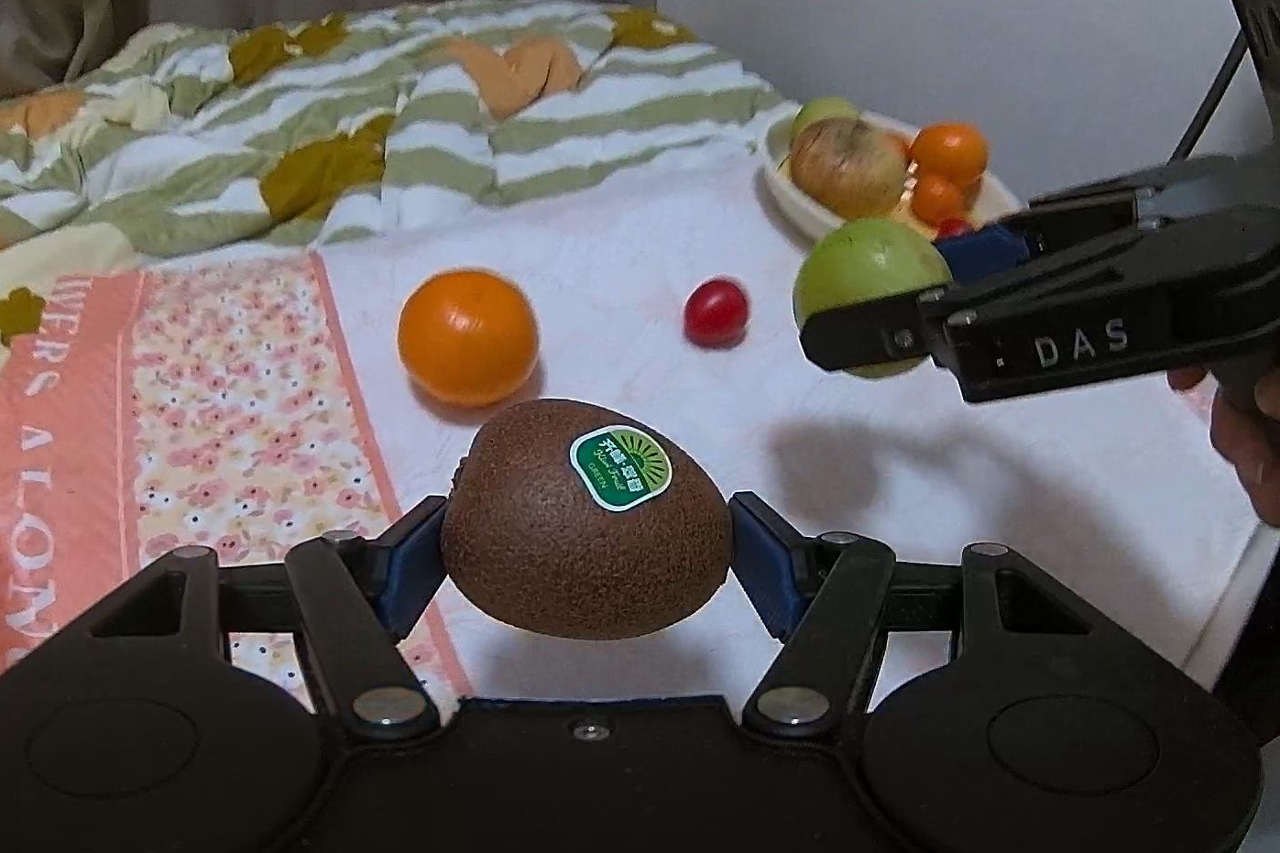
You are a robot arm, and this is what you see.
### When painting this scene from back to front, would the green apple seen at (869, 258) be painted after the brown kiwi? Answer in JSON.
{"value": "no"}

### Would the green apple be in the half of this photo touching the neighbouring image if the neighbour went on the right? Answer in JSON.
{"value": "yes"}

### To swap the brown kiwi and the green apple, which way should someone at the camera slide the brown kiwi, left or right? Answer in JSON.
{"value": "right"}

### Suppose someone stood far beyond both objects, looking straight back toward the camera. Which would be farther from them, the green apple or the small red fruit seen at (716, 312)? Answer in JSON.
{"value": "the green apple"}

